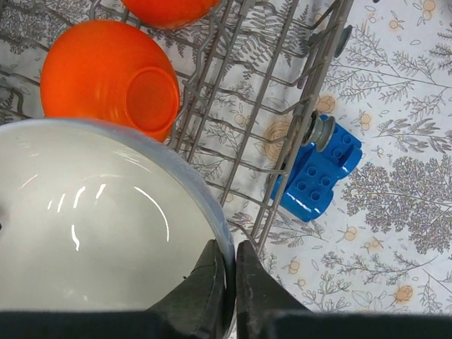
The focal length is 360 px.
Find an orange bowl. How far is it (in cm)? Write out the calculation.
Position in the image: (107, 74)
Endpoints: (45, 60), (178, 90)
Size in pixels = sqrt((178 - 45)^2 + (90 - 60)^2) = 136 px
True size: about 9.3 cm
Depth = focal length * true size / size in pixels = 360 * 9.3 / 136 = 24.6 cm
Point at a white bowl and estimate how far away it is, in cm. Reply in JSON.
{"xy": [105, 208], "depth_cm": 17.1}
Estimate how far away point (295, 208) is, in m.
0.335
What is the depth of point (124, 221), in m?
0.174
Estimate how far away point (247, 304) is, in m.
0.081
